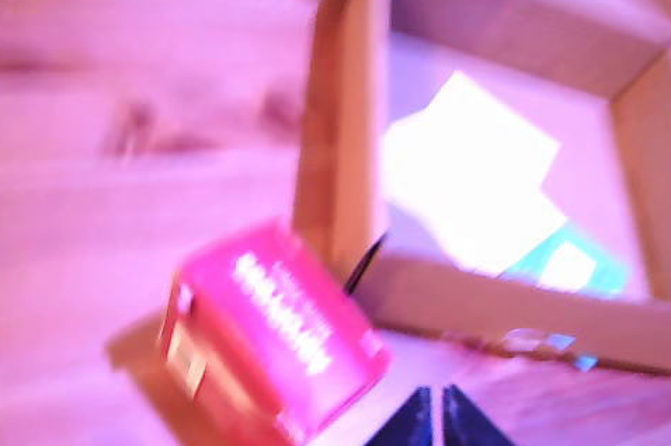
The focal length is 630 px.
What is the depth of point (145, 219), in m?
0.276
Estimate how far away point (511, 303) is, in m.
0.265
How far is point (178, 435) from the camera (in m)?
0.238
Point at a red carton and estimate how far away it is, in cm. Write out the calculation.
Position in the image: (268, 345)
Endpoints: (194, 256), (331, 421)
Apparent span = sqrt((331 - 194)**2 + (421 - 256)**2) = 214 px
Physical span ~ 6.6 cm
Depth = focal length * physical span / apparent span = 630 * 6.6 / 214 = 19.4 cm
